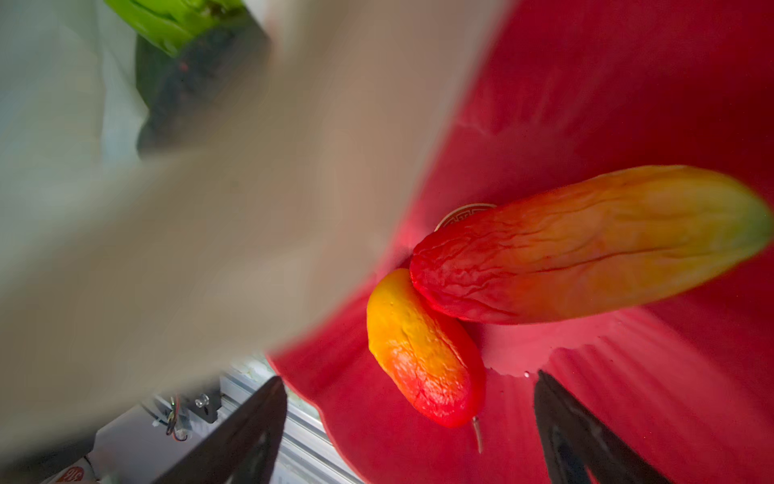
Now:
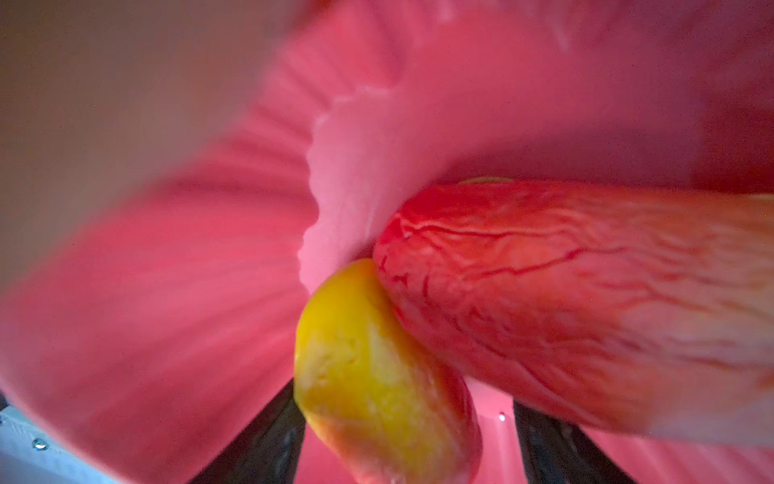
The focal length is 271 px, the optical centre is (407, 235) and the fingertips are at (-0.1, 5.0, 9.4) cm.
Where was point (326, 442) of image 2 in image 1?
[382, 364]
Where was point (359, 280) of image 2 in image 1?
[397, 279]
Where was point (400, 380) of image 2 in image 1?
[418, 322]
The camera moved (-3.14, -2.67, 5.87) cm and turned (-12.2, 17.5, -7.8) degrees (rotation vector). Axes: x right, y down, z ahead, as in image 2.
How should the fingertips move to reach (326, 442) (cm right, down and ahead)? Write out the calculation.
In image 1: (382, 364)
Lens distortion: small
With the camera's turn undone = (382, 364) rotated by (12.2, -17.5, 7.8) degrees = (284, 296)
Shift in y = 296 − 442 = -146 px
Pixels from centre = 296 − 235 = 61 px
Depth = (focal length × move down − pixels from centre × move ahead) ÷ shift = (271 × (-2.67) − 61 × 5.87) ÷ (-146) = (-723.57 − 358.07) ÷ (-146) = -1081.64 ÷ (-146) = 7.4 cm
Right of the camera ≈ -2.3 cm
Down from the camera ≈ 5.3 cm
From the fingertips = (right, down, depth) − fingertips = (-2.3, 5.3, 7.4) − (-0.1, 5.0, 9.4) = (-2.2, 0.3, -2.0) cm
Is that point where the fingertips would close? maybe
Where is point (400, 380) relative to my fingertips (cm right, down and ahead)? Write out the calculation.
In image 1: (418, 322)
Lens distortion: small
With the camera's turn undone = (418, 322) rotated by (12.2, -17.5, 7.8) degrees = (327, 258)
Shift in y = 258 − 380 = -122 px
Pixels from centre = 258 − 235 = 23 px
Depth = (focal length × move down − pixels from centre × move ahead) ÷ shift = (271 × (-2.67) − 23 × 5.87) ÷ (-122) = (-723.57 − 135.01) ÷ (-122) = -858.58 ÷ (-122) = 7.0 cm
Right of the camera ≈ -0.2 cm
Down from the camera ≈ 3.5 cm
From the fingertips = (right, down, depth) − fingertips = (-0.2, 3.5, 7.0) − (-0.1, 5.0, 9.4) = (-0.1, -1.5, -2.4) cm
Is that point where the fingertips would close? no
